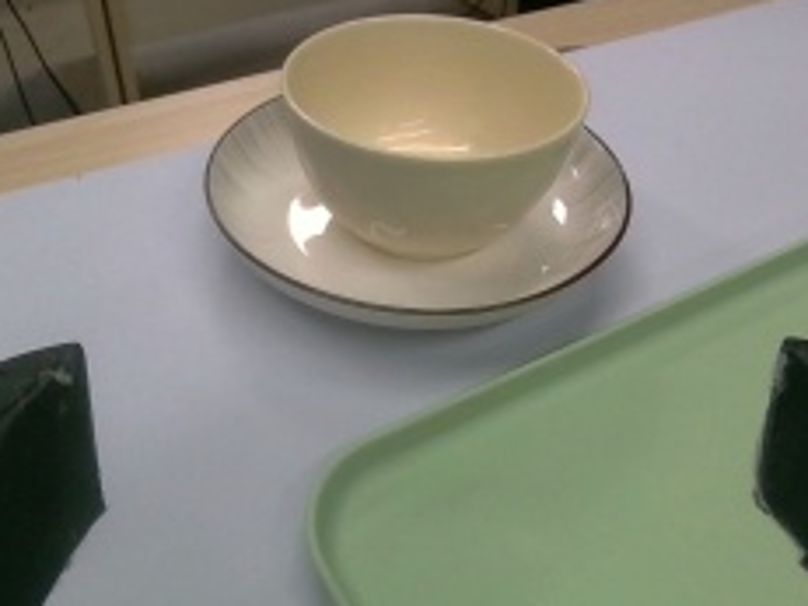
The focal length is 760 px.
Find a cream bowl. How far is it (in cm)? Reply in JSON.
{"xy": [438, 103], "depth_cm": 35.4}
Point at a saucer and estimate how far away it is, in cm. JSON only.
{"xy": [536, 260], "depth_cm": 32.3}
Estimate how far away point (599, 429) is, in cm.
26.3
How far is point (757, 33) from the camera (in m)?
0.51
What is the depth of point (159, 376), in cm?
28.2
